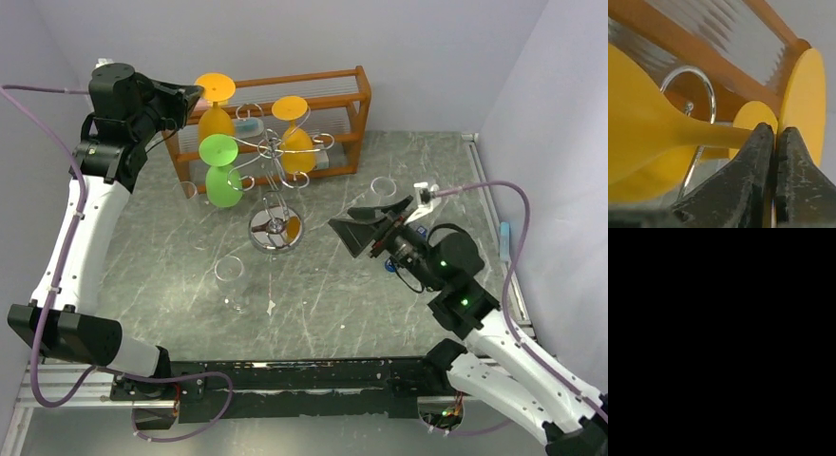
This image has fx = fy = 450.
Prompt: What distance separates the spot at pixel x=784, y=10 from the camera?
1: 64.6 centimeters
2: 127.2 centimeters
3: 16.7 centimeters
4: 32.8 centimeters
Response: 1

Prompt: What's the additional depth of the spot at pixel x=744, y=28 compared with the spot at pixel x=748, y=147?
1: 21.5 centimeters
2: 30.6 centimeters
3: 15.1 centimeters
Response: 2

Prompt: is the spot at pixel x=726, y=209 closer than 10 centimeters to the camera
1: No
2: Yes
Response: 2

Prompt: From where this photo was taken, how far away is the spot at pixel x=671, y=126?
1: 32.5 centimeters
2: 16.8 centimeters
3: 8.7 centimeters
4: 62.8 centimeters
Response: 2

